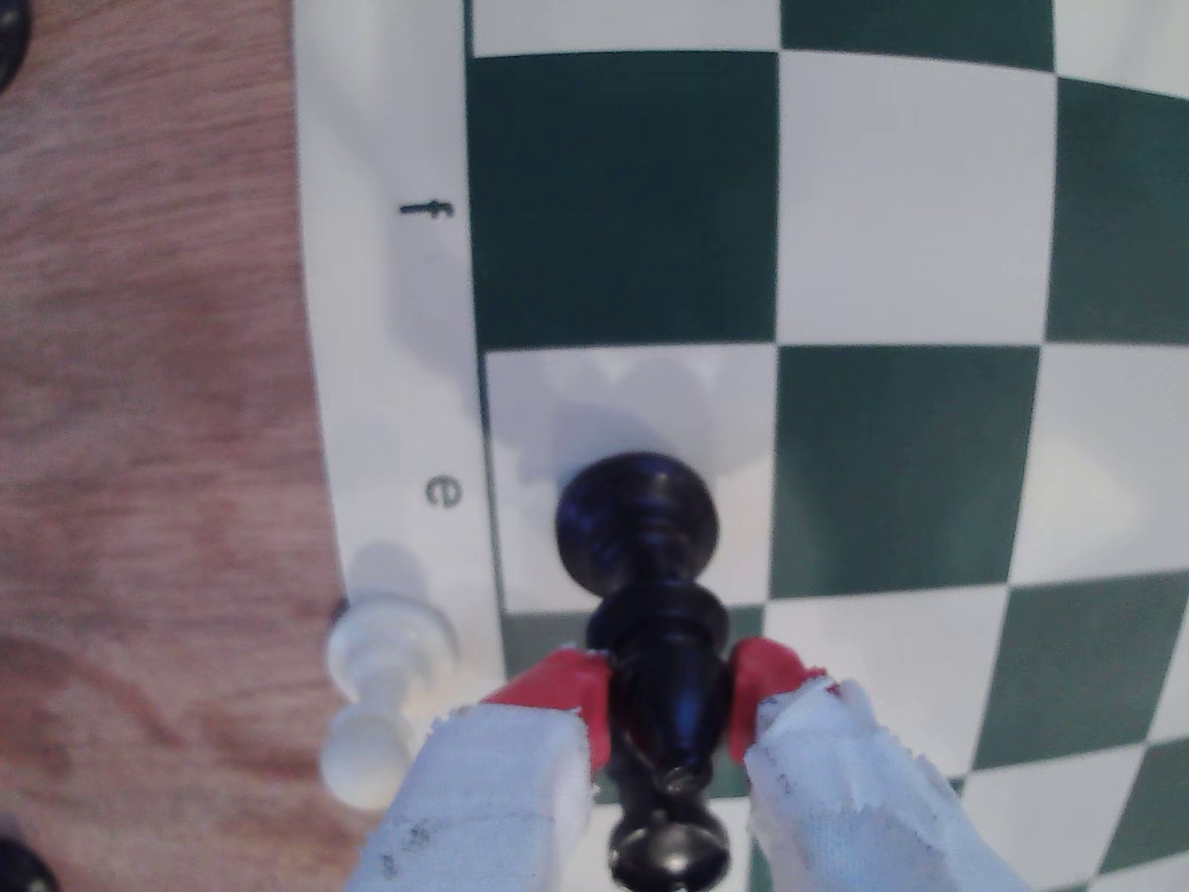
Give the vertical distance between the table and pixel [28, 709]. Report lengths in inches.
0.0in

